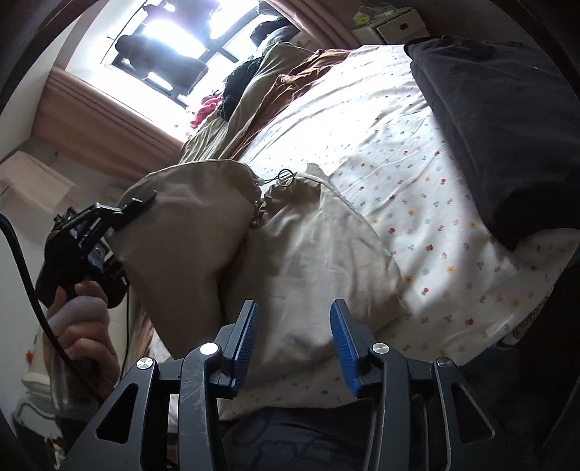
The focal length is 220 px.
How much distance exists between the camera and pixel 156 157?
1432 mm

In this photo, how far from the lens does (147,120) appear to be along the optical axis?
1.201 meters

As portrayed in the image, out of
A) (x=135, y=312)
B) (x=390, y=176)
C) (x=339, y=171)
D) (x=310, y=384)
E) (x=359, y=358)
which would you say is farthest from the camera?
(x=135, y=312)

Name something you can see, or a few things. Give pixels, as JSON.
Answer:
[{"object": "folded dark garment", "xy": [500, 120]}, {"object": "window", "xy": [170, 47]}]

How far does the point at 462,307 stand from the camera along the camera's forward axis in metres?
0.144

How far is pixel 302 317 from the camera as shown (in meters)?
0.219

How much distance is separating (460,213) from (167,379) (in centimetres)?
24.5

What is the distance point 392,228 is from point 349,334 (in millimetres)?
177

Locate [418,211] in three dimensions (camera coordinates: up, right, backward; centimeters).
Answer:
(4.1, 13.5, -21.0)

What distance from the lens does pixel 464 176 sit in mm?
170

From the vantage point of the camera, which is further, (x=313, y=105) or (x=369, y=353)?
(x=313, y=105)

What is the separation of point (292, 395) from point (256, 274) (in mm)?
157

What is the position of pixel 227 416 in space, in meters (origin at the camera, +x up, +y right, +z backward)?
(-0.260, -0.102, -0.267)

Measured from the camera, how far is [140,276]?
19.0cm

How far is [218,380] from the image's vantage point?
0.217 feet

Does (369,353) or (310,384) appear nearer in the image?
(369,353)

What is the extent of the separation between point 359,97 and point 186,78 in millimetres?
1805

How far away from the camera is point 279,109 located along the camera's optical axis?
0.768 m
